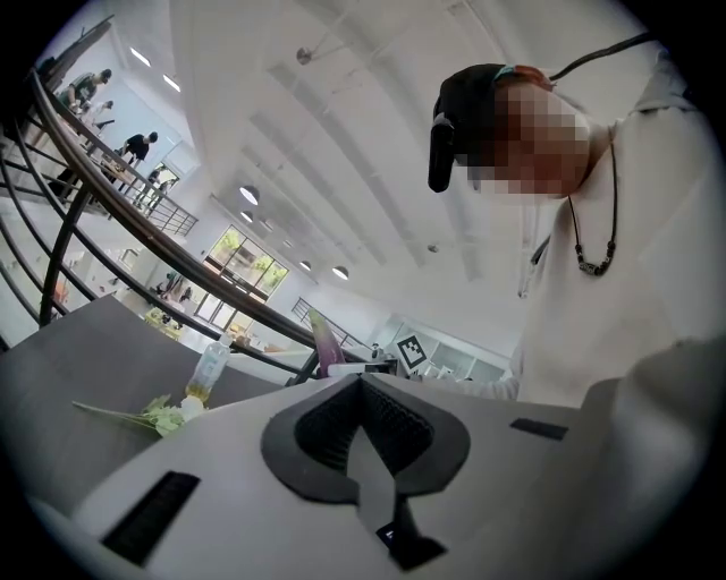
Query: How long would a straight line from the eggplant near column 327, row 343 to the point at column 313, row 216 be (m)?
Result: Roughly 5.32 m.
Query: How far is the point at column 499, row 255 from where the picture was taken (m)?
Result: Roughly 2.54 m.
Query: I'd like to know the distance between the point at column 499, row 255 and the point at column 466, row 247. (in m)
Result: Roughly 0.62 m.
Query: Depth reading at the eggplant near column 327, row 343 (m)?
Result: Roughly 0.29 m.
